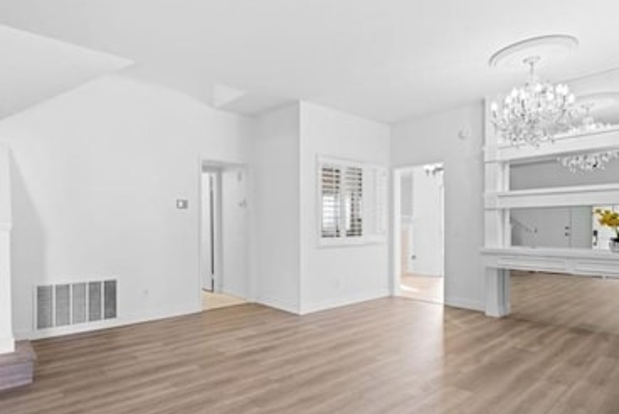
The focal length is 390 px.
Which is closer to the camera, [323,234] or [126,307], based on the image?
[126,307]

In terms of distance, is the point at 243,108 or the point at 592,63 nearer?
the point at 592,63

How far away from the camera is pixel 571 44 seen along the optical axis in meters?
3.51

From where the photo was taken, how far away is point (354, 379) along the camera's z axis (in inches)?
113

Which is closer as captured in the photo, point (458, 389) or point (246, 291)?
point (458, 389)

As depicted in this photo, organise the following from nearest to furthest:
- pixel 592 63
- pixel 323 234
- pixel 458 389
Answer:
1. pixel 458 389
2. pixel 592 63
3. pixel 323 234

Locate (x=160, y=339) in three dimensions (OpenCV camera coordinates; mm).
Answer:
(-1539, 1364, 3852)

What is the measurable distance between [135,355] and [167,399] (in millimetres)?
1040

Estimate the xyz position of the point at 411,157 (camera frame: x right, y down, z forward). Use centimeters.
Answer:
(157, -75, 618)

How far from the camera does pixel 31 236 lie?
388 centimetres

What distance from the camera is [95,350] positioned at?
3467mm

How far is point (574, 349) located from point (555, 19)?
2881 millimetres

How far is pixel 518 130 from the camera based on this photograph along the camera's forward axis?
390 centimetres

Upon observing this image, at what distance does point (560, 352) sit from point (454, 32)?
2984mm

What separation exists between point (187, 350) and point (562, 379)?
3.10 meters

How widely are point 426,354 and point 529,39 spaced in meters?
2.90

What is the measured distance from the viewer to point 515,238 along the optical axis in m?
5.00

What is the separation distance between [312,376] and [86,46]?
3456mm

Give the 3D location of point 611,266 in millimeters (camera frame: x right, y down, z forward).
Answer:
(3023, 616, 3990)

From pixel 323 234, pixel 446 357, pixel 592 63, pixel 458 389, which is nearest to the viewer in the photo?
pixel 458 389

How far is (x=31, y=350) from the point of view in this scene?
292 centimetres

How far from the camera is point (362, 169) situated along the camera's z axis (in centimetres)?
607

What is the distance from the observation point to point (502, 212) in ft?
16.2
